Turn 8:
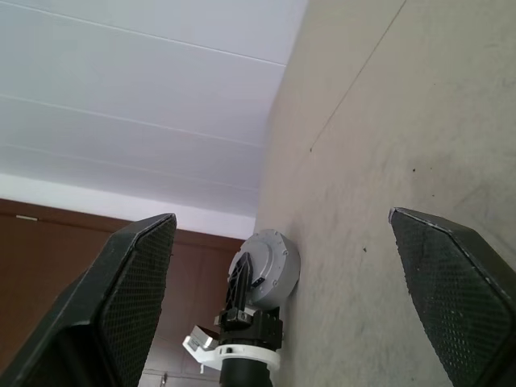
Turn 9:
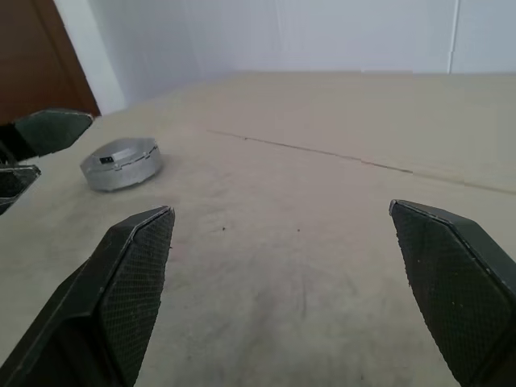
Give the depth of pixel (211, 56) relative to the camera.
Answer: Approximately 91.9 cm.
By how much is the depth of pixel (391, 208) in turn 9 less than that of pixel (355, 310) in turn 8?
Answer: 8.6 cm.
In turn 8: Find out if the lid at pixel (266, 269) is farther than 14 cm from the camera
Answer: Yes.
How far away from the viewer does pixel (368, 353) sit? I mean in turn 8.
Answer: Approximately 16.2 cm.
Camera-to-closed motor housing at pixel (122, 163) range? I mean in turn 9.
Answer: Approximately 34.8 cm.
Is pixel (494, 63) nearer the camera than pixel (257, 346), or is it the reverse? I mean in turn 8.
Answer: Pixel (494, 63).
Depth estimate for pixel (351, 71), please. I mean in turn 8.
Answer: Approximately 27.3 cm.
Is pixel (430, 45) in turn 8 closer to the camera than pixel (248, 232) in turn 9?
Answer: Yes.
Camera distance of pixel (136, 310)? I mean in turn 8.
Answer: Approximately 7.0 cm.
